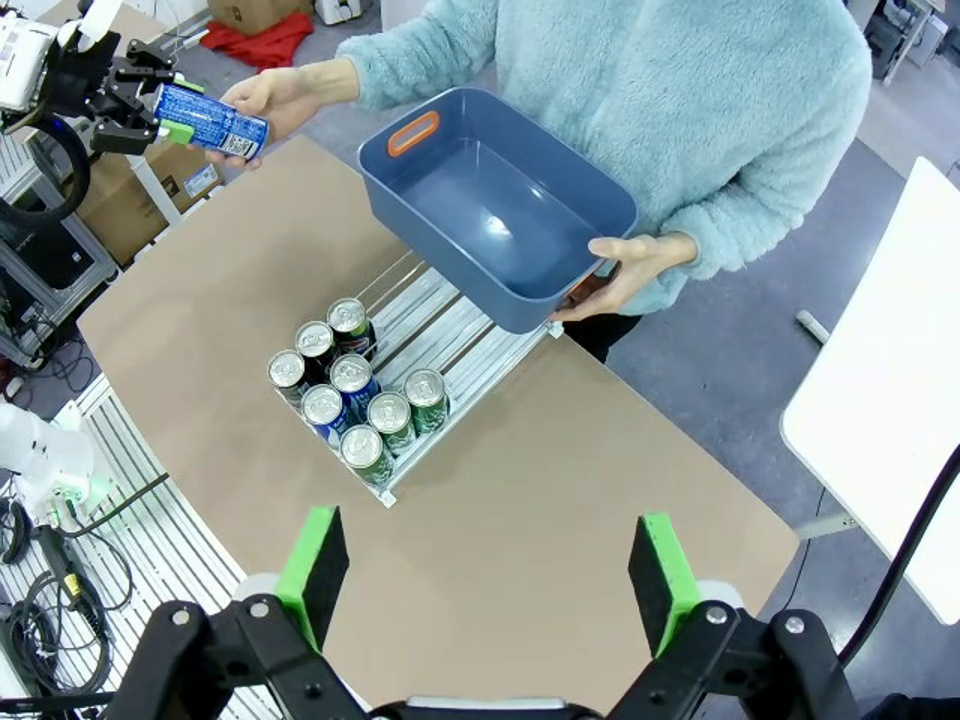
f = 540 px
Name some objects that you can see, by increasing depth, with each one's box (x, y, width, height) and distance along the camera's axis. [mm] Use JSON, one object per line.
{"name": "green soda can", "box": [340, 424, 53, 64], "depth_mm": 615}
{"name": "green soda can", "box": [368, 392, 48, 64], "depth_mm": 632}
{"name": "green soda can", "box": [404, 369, 44, 66], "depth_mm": 645}
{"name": "black soda can", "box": [267, 350, 42, 60], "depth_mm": 667}
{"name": "black soda can", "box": [296, 321, 43, 63], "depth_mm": 683}
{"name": "black soda can", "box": [327, 298, 49, 62], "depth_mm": 705}
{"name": "white table", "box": [782, 158, 178, 466], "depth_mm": 803}
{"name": "white metal rack", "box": [0, 375, 282, 345], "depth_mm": 809}
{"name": "white metal rack", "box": [357, 254, 205, 253], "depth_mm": 832}
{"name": "cardboard box", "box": [78, 142, 146, 124], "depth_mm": 1659}
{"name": "red cloth", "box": [201, 12, 113, 60], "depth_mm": 2313}

